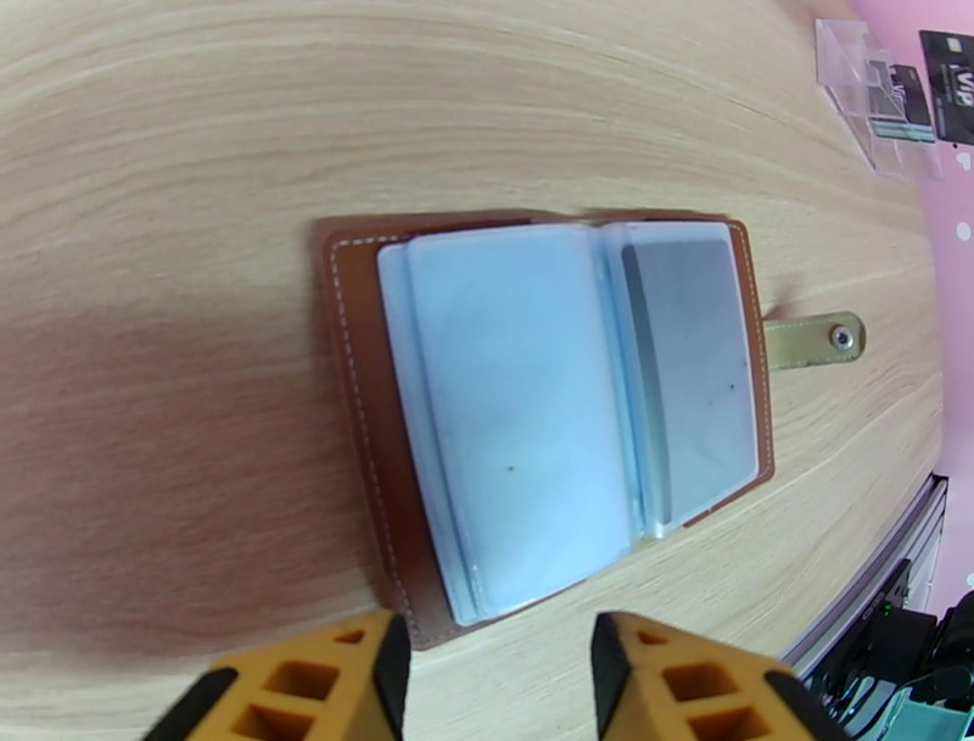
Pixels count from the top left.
<question>What is the two-direction offset between the gripper axis and the brown card holder @ (346,256)?</question>
<answer>3.4 centimeters left and 5.9 centimeters up should do it.</answer>
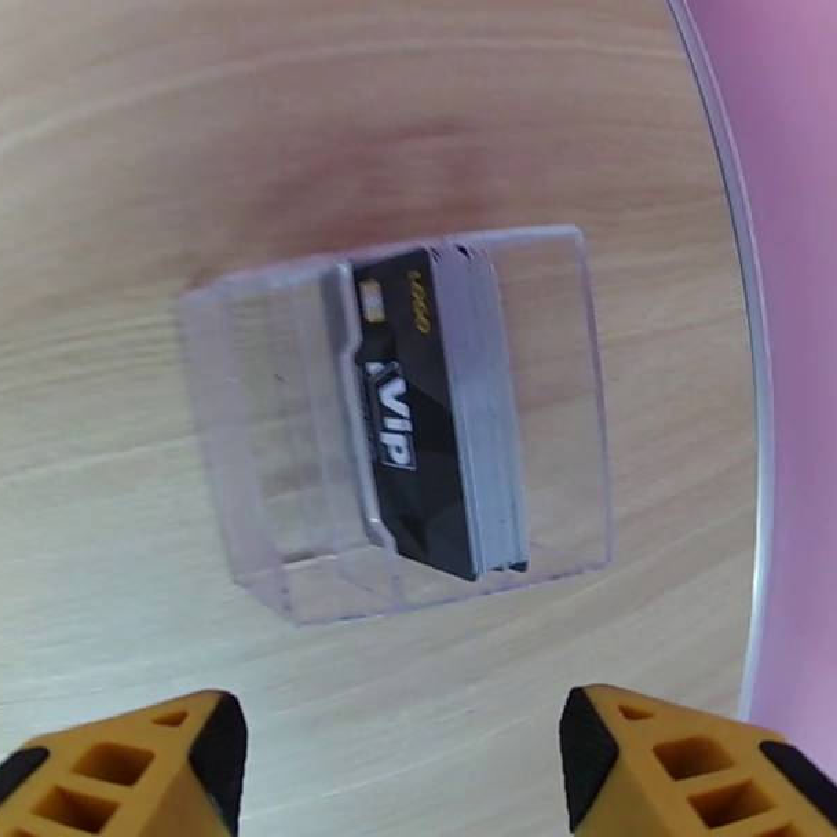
<question>What is the two-direction offset between the gripper axis and the black credit card @ (402,371)?</question>
<answer>0.0 centimeters left and 2.8 centimeters up should do it.</answer>
